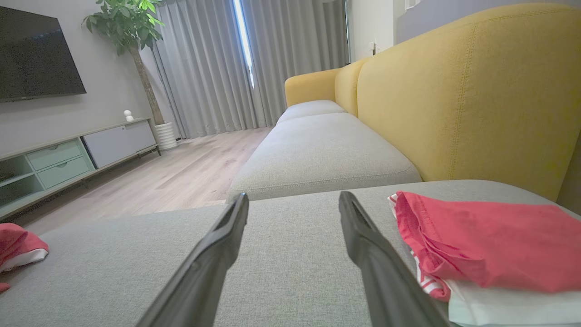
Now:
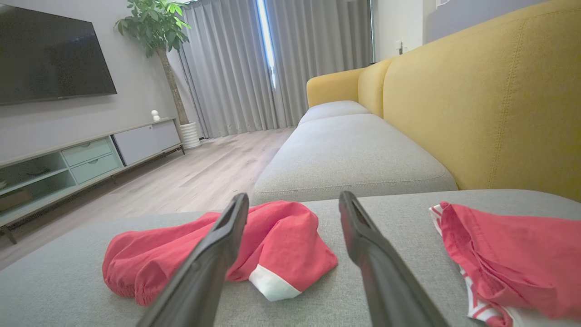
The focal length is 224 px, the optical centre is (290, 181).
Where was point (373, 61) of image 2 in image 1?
[348, 61]
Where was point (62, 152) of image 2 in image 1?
[27, 156]
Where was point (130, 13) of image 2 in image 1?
[100, 9]
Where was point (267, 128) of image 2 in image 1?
[246, 127]
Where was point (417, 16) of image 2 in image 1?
[388, 18]
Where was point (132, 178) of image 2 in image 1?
[104, 181]
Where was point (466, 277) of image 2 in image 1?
[415, 256]
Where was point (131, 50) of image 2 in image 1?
[101, 47]
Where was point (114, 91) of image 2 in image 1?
[83, 91]
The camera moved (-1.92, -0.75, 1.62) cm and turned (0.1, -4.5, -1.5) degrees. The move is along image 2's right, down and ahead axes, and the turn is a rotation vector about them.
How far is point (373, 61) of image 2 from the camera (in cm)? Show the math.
Match in image 1: (348, 61)
Lens distortion: small
With the camera's turn undone = (348, 61) rotated by (-0.1, 4.5, 1.5) degrees = (370, 60)
Disparity in x = 370 − 373 = -3 px, too small to triangulate
Estimated depth ≈ 312.9 cm
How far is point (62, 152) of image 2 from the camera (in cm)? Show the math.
Match in image 1: (27, 156)
Lens distortion: too large to triangulate
Estimated depth ≈ 162.6 cm
